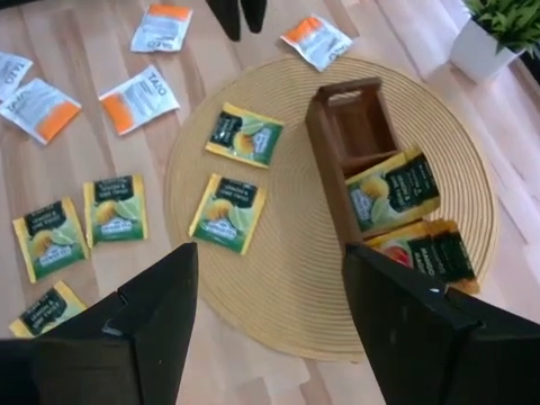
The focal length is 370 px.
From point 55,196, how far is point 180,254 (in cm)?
36.9

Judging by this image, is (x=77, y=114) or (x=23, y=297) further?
(x=77, y=114)

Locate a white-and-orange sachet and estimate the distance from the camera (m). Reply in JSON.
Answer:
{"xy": [316, 41], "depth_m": 0.481}

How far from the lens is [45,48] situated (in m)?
0.452

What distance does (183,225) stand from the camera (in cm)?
39.2

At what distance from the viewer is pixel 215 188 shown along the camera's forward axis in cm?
40.5

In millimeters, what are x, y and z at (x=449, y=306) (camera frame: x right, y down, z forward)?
(34, 20, 72)

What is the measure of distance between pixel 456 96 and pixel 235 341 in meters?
0.395

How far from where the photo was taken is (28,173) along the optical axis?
15.68 inches

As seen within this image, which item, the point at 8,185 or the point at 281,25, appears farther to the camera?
the point at 281,25

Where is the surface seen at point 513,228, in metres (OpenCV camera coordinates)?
(0.268, 0.029, 0.422)

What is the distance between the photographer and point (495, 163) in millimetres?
446

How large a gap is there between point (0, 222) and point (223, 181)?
249 millimetres

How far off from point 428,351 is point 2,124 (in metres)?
0.507

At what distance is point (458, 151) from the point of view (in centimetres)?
44.7

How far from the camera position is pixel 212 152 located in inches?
16.59

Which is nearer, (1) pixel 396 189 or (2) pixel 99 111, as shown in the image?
(1) pixel 396 189

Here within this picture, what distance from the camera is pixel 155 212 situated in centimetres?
39.6
